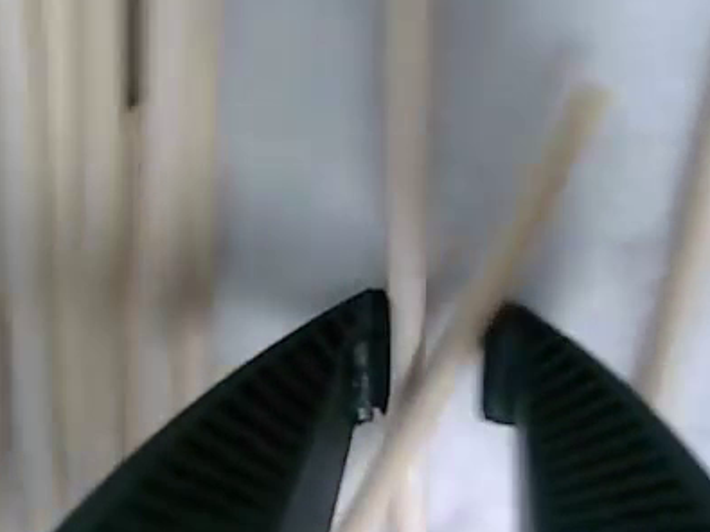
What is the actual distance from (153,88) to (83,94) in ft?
0.04

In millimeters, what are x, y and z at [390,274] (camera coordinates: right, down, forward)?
(6, 1, 135)

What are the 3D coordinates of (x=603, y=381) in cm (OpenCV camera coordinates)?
(3.3, 1.5, 10.7)

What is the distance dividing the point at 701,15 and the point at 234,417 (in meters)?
0.08

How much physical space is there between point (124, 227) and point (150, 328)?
18mm

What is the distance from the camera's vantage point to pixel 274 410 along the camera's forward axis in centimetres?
10.6

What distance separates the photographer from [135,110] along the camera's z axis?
128 mm

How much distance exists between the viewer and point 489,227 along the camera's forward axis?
0.13 m

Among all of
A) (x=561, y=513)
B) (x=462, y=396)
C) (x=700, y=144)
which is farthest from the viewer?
(x=462, y=396)

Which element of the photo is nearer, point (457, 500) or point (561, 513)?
point (561, 513)

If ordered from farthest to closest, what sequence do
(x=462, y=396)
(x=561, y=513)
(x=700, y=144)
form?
(x=462, y=396), (x=700, y=144), (x=561, y=513)

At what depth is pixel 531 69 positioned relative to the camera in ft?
0.39

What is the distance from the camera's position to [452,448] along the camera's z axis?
146 millimetres

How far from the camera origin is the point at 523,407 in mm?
108

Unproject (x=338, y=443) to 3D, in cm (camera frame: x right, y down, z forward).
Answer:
(-0.2, 2.5, 11.6)

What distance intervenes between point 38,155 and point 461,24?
0.07 meters

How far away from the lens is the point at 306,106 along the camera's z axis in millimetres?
126

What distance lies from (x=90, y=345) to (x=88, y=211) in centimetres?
2.4

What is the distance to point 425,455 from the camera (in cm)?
14.6

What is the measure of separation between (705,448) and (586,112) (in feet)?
0.21

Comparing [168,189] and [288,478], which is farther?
[168,189]

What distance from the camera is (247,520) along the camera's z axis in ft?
0.29
